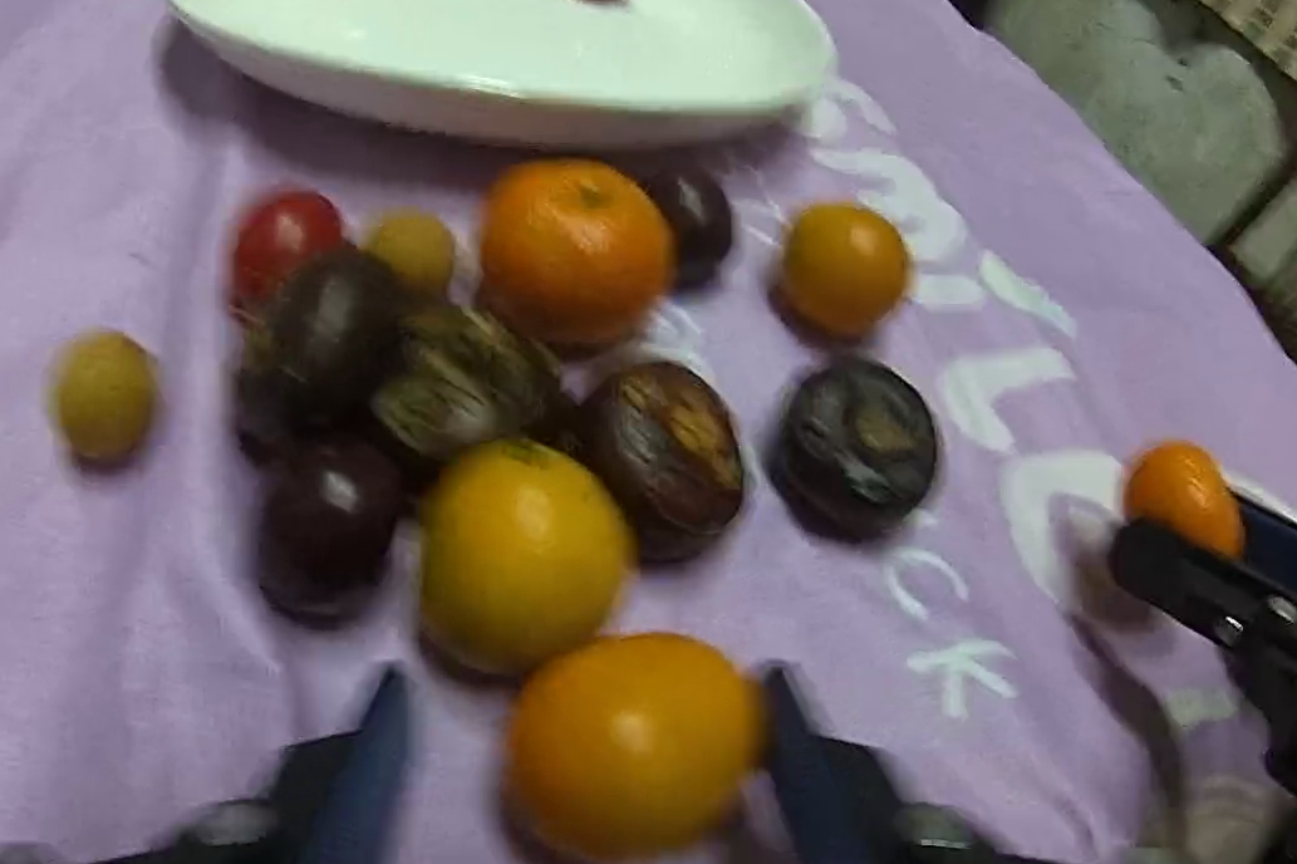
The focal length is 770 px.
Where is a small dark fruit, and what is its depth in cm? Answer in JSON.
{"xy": [332, 513], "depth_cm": 11.7}
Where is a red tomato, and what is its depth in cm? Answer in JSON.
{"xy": [283, 229], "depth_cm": 15.0}
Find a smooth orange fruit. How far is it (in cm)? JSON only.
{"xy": [639, 734], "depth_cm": 9.7}
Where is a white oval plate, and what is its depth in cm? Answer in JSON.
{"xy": [457, 37], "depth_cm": 24.4}
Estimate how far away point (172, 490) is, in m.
0.134
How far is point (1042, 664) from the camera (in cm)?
15.2
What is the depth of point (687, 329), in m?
0.190
